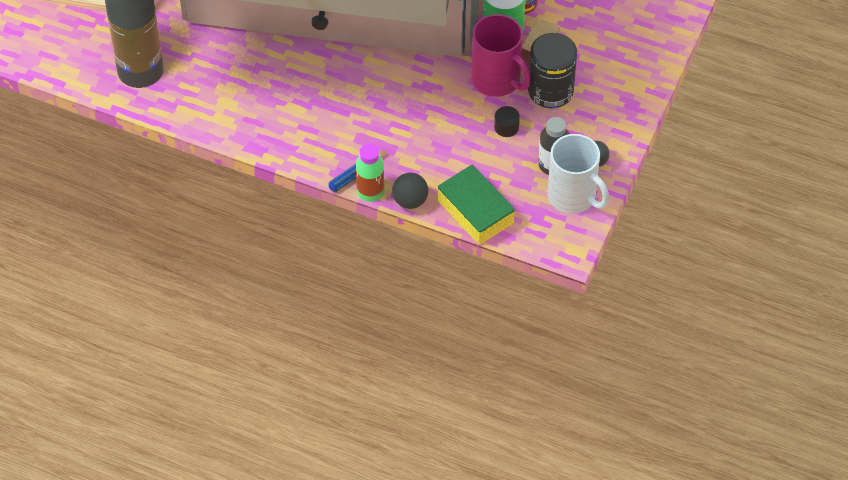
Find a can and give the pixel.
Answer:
[552, 70]

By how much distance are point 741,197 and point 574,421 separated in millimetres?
601

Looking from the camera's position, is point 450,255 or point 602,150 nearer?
point 602,150

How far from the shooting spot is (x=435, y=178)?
12.250 ft

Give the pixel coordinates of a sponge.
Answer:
(475, 204)

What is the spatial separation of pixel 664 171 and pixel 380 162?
3.579 ft

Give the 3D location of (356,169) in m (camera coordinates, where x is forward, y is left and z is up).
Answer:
(3.661, 0.105, 0.109)

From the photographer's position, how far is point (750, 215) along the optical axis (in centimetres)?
454.2

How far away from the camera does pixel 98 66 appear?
3.86 meters

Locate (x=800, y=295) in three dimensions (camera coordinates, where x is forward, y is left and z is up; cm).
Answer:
(444.1, -70.8, -10.4)

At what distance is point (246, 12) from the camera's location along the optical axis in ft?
12.63

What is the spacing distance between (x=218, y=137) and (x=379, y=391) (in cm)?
74.5

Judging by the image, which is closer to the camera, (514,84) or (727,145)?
(514,84)

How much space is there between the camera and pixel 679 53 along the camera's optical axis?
387.3 centimetres

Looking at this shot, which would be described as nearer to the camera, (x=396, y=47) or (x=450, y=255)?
(x=396, y=47)

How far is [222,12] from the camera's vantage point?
3.86 meters

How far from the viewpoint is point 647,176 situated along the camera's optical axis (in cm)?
459.3

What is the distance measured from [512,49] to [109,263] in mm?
1103

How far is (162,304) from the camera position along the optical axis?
4.43 meters
